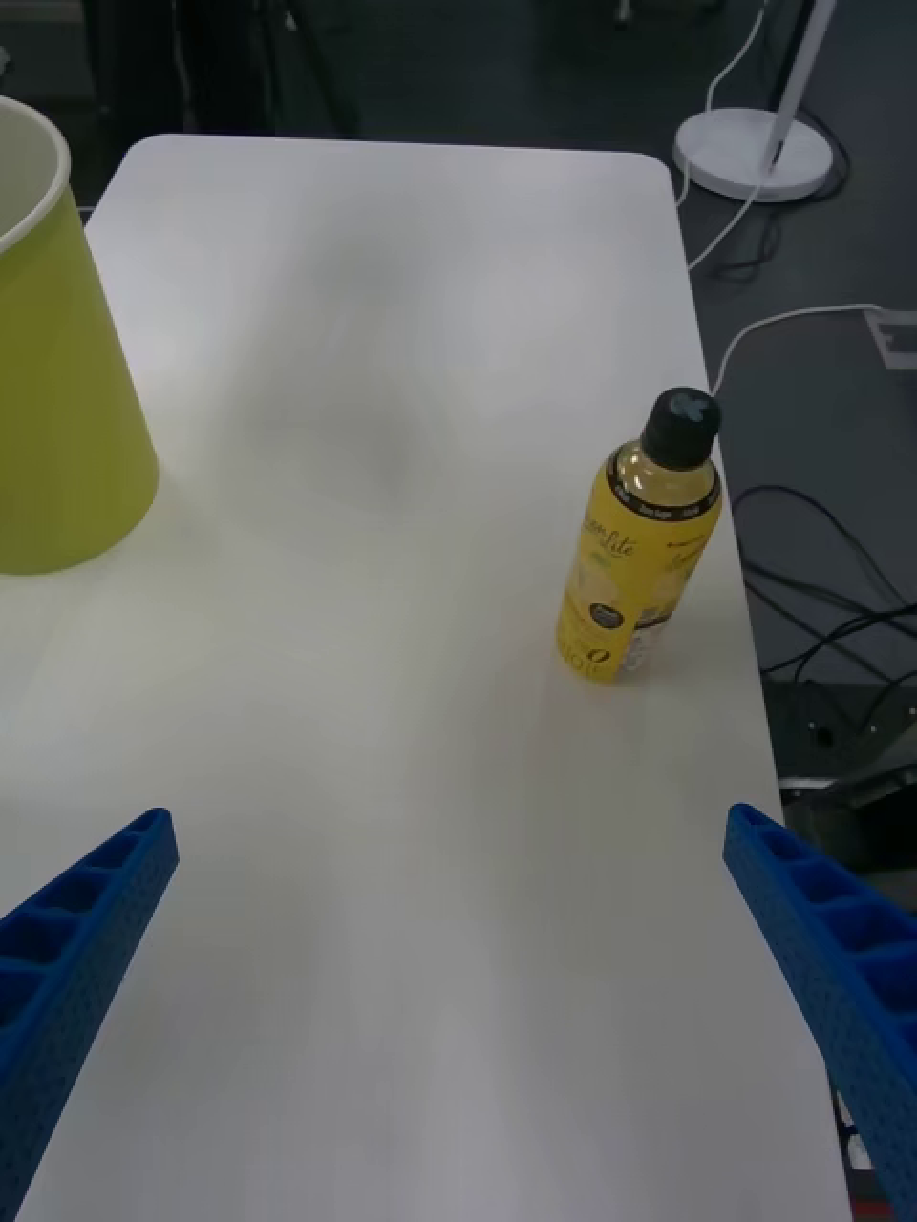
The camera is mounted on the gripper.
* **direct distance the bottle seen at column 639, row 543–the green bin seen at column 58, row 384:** 335 mm.
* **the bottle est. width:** 58 mm.
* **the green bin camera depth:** 424 mm.
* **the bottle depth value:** 347 mm.
